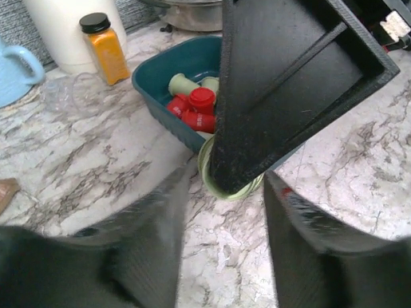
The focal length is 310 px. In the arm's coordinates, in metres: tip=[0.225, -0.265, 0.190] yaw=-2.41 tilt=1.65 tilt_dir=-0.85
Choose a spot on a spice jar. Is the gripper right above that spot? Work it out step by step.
Spice jar: pixel (106, 47)
Where the gripper would land: (215, 175)
Gap right in the picture ~ -0.186 m
Gap up in the picture ~ 0.339 m
Picture right, in the arm's axes = (cos(yaw), sin(yaw)) = (cos(-2.41), sin(-2.41)) = (-0.744, -0.668)
Picture up, in the arm's axes = (-sin(yaw), cos(yaw)) = (0.668, -0.744)
Move = gap right * picture right + gap up * picture up = -0.186 * (-0.744, -0.668) + 0.339 * (0.668, -0.744) = (0.365, -0.128) m
Target = tip + move = (0.225, -0.265) + (0.365, -0.128) = (0.590, -0.393) m
Length of the move = sqrt(0.365**2 + (-0.128)**2) = 0.387 m
Lined up (within 0.02 m)? 0.387 >= 0.02, so no
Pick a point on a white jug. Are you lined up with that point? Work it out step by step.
White jug: pixel (61, 2)
Where the gripper would land: (215, 175)
Gap right in the picture ~ -0.242 m
Gap up in the picture ~ 0.370 m
Picture right, in the arm's axes = (cos(yaw), sin(yaw)) = (cos(-2.41), sin(-2.41)) = (-0.744, -0.668)
Picture up, in the arm's axes = (-sin(yaw), cos(yaw)) = (0.668, -0.744)
Move = gap right * picture right + gap up * picture up = -0.242 * (-0.744, -0.668) + 0.370 * (0.668, -0.744) = (0.427, -0.114) m
Target = tip + move = (0.225, -0.265) + (0.427, -0.114) = (0.652, -0.379) m
Length of the move = sqrt(0.427**2 + (-0.114)**2) = 0.442 m
Lined up (within 0.02 m)? 0.442 >= 0.02, so no
